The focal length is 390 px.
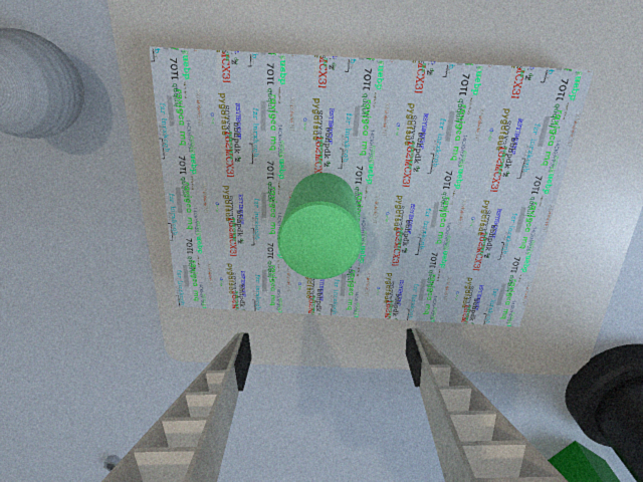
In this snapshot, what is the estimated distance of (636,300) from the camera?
0.290m

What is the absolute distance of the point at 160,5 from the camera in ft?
0.738

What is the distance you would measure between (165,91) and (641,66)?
0.275 meters

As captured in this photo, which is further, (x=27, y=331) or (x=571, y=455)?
(x=571, y=455)

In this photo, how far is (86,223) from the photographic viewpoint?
0.917ft

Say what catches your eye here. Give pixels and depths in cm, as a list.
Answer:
- book [406,164]: 23.1 cm
- nut [111,462]: 36.3 cm
- ball [36,86]: 20.0 cm
- cylinder [320,227]: 18.2 cm

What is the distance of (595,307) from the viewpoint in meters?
0.292

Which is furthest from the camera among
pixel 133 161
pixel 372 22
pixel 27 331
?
pixel 27 331

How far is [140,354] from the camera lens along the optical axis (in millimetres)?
323

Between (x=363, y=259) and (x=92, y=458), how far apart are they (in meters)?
0.332

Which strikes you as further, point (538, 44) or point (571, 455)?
point (571, 455)

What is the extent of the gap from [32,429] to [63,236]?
0.206m

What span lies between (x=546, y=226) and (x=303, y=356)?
198mm

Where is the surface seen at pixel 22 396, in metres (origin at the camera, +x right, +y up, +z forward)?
(-0.262, -0.136, 0.344)

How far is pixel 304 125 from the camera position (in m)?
0.224

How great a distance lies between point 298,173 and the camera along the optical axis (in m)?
0.235

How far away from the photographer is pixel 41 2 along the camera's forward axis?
0.746 feet

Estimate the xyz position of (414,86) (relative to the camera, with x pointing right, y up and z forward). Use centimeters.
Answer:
(5.1, 8.4, 21.5)
